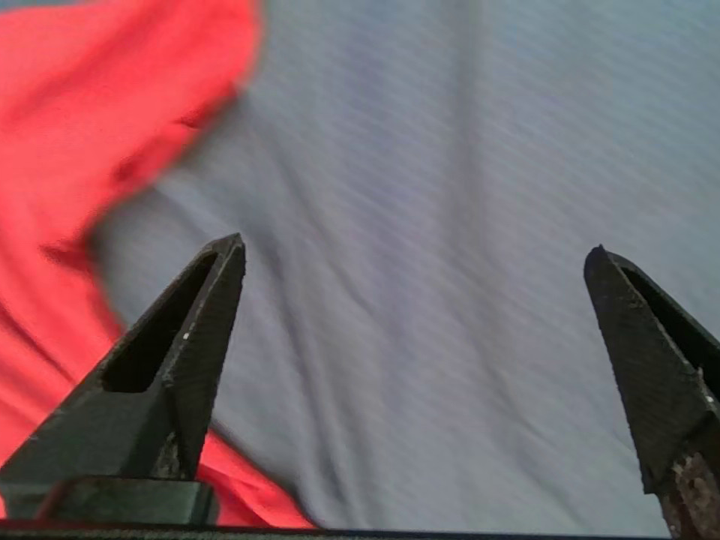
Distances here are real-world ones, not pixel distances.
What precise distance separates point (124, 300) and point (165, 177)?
0.216 feet

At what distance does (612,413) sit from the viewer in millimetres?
216

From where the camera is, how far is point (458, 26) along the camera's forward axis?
8.44 inches

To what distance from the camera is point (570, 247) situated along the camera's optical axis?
21.2 centimetres

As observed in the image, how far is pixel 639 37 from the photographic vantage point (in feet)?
0.677

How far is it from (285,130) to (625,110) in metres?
0.153

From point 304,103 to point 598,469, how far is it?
219mm

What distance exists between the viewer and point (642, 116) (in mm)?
206

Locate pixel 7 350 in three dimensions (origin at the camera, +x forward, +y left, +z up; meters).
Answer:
(0.246, 0.178, -0.041)

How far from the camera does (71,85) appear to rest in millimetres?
229

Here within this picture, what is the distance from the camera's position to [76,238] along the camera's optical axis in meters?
0.237

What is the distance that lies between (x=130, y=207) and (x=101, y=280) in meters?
0.041

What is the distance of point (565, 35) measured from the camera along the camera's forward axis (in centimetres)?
21.0

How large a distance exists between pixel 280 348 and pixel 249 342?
16mm

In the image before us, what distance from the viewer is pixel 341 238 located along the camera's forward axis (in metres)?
0.223

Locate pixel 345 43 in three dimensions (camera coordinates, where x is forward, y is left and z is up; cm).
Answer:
(22.2, 0.7, 10.4)

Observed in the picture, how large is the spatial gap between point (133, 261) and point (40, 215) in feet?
0.154

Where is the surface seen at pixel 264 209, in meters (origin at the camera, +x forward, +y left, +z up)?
(0.228, 0.045, 0.028)
